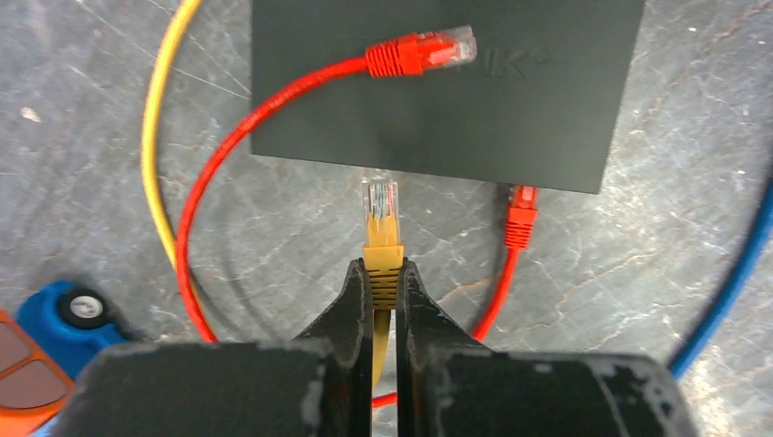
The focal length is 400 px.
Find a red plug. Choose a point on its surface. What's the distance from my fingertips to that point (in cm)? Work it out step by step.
Where the fingertips would meet: at (387, 268), depth ≈ 14.9 cm
Red plug: at (401, 56), depth ≈ 15.2 cm
Forward = object depth - fingertip depth = 15.2 - 14.9 = 0.3 cm
Right of the fingertips ≈ 0.5 cm
Down from the fingertips ≈ -8.1 cm
Straight-line distance = √(forward² + right² + down²) = √(0.3² + 0.5² + (-8.1)²) = 8.1 cm
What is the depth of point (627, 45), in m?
0.15
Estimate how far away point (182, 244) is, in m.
0.23
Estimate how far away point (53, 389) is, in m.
0.21
